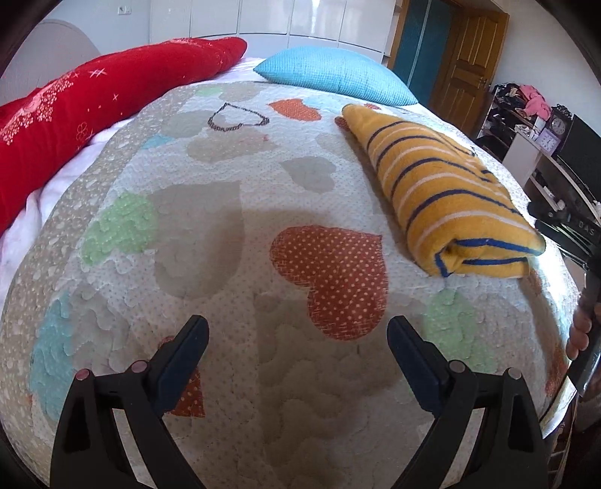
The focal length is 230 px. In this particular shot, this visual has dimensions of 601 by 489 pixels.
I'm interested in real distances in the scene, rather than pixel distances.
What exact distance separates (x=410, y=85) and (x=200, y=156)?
3346 millimetres

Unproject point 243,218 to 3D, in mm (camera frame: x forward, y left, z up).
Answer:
(182, 44, 27)

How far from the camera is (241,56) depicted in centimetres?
79.8

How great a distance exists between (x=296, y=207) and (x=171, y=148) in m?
0.195

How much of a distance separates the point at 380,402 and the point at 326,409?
0.104ft

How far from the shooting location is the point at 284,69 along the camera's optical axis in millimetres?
426

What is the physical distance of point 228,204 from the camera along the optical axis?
0.191 meters

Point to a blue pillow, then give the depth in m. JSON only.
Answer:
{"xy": [334, 73], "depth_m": 0.439}

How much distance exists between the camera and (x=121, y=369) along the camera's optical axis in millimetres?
91

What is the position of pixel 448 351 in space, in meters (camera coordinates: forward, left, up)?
(0.125, -0.105, -0.069)

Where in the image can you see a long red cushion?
(94,102)

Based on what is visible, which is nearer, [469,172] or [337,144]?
[469,172]

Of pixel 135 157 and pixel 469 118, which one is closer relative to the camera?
pixel 135 157

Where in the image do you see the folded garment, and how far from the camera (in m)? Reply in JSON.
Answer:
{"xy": [447, 192], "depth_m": 0.135}

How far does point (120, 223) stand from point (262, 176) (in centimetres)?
14.7

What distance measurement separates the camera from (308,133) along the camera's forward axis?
1.000ft

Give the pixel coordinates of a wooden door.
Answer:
(466,64)

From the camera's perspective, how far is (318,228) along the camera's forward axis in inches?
7.18

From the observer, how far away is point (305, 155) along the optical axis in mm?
257

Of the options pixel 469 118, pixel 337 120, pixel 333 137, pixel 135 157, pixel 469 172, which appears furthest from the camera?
pixel 469 118

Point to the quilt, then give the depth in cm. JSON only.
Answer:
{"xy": [210, 233], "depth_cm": 16.9}

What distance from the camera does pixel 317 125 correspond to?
331mm
